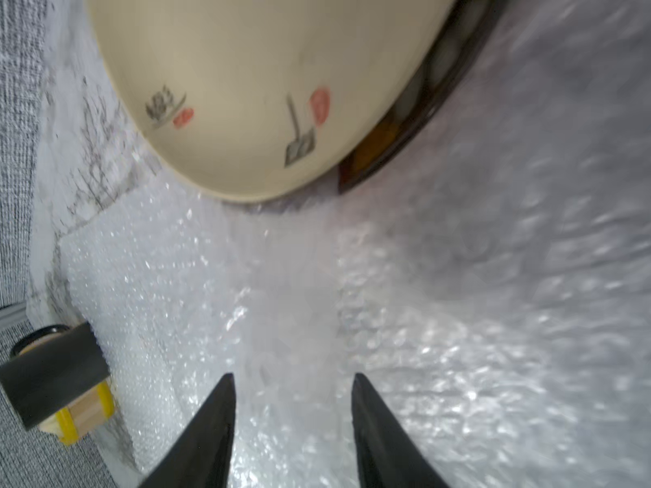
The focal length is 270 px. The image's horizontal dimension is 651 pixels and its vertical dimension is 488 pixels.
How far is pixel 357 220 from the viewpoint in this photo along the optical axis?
11.5 cm

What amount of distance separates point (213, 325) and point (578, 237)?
193 millimetres

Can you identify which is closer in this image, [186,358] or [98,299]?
[186,358]

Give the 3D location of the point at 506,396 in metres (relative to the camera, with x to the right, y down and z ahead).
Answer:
(0.065, 0.052, 0.109)

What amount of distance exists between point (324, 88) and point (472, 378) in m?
0.112

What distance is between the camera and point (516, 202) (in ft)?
0.293

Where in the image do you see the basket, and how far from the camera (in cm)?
(83, 416), 37.5 cm

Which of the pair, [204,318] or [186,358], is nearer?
[204,318]

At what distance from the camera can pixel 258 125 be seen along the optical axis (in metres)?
0.102

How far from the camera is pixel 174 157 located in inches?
4.41

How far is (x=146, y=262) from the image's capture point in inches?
8.45

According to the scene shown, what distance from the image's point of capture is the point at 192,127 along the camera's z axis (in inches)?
4.45

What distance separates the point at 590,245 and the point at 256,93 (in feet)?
0.379

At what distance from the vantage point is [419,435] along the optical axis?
13.2 cm

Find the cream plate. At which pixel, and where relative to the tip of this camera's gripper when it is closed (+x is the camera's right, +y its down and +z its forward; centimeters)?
(252, 84), offset (-1.8, -10.7, 0.7)

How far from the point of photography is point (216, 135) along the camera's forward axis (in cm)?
11.0

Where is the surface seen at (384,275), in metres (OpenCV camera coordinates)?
(0.023, 0.012, 0.117)

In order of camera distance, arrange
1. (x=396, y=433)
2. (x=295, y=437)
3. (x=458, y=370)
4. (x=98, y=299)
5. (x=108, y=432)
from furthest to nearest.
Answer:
(x=108, y=432) > (x=98, y=299) > (x=295, y=437) > (x=458, y=370) > (x=396, y=433)

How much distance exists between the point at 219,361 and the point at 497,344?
0.179m
